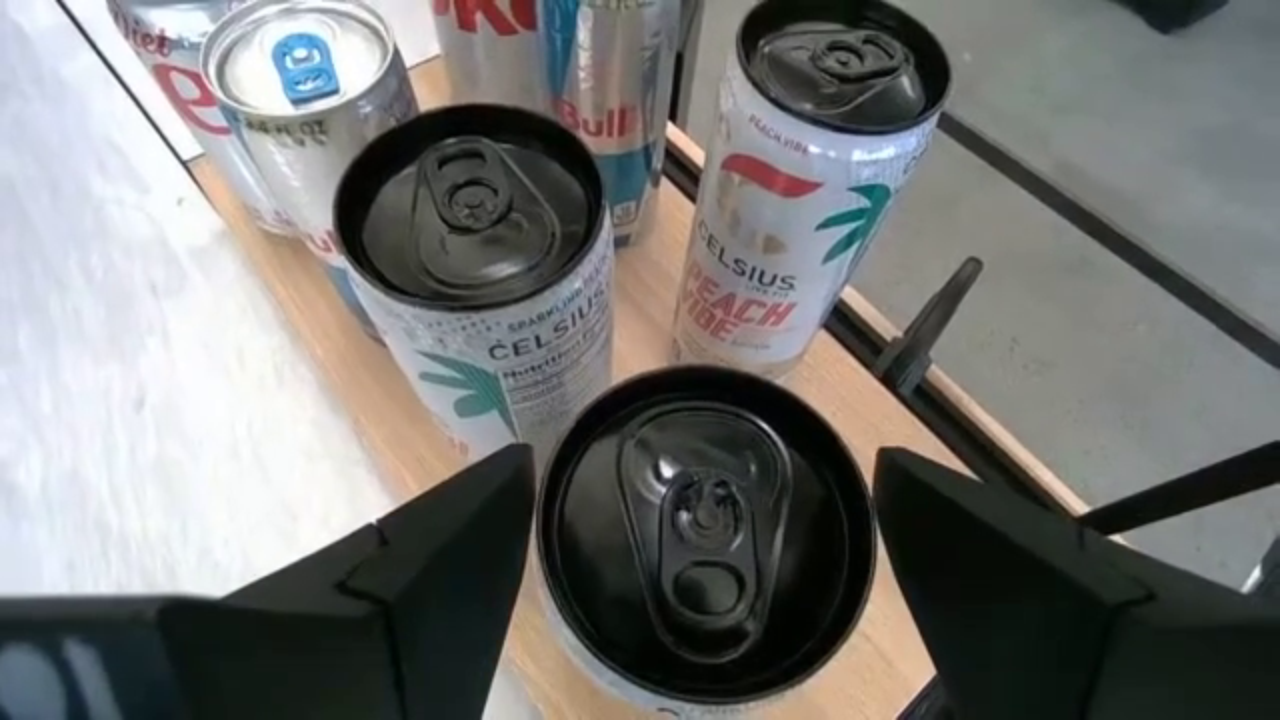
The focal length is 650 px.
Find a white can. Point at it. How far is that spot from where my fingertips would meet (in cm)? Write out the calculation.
Where the fingertips would meet: pixel (712, 475), depth ≈ 10.9 cm
White can: pixel (837, 77), depth ≈ 16.0 cm
Forward = object depth - fingertip depth = 16.0 - 10.9 = 5.1 cm
Right of the fingertips ≈ 3.6 cm
Down from the fingertips ≈ -9.0 cm
Straight-line distance = sqrt(forward^2 + right^2 + down^2) = sqrt(5.1^2 + 3.6^2 + (-9.0)^2) = 11.0 cm
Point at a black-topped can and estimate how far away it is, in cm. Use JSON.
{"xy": [709, 527], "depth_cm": 9.8}
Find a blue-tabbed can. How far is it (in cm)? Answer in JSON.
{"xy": [607, 37], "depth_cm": 21.8}
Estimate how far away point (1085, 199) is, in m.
1.507
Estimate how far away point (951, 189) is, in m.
1.505
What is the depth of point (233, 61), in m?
0.181
